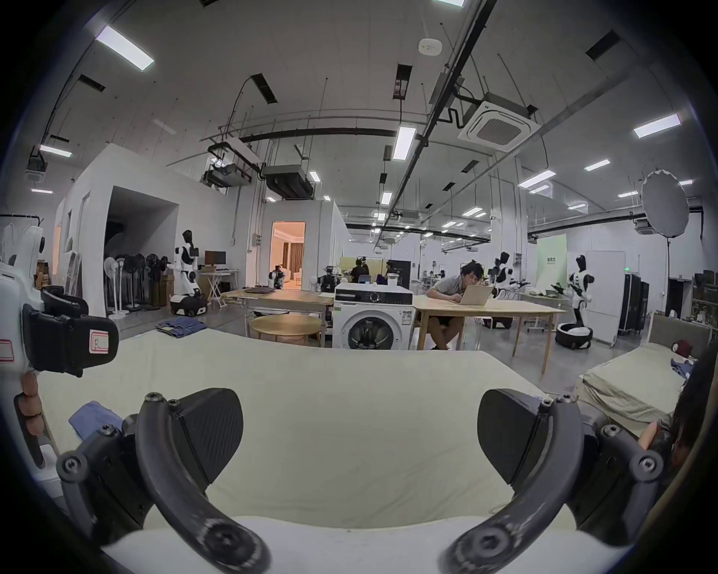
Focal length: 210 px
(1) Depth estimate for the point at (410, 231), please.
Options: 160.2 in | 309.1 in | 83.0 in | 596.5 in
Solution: 309.1 in
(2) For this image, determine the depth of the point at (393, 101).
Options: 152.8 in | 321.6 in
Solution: 152.8 in
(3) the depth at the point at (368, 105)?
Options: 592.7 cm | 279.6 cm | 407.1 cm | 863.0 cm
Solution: 407.1 cm
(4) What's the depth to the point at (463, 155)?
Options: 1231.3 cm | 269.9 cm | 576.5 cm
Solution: 576.5 cm
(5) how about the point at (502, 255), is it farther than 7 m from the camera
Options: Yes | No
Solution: No
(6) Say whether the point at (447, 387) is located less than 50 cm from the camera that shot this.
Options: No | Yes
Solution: No
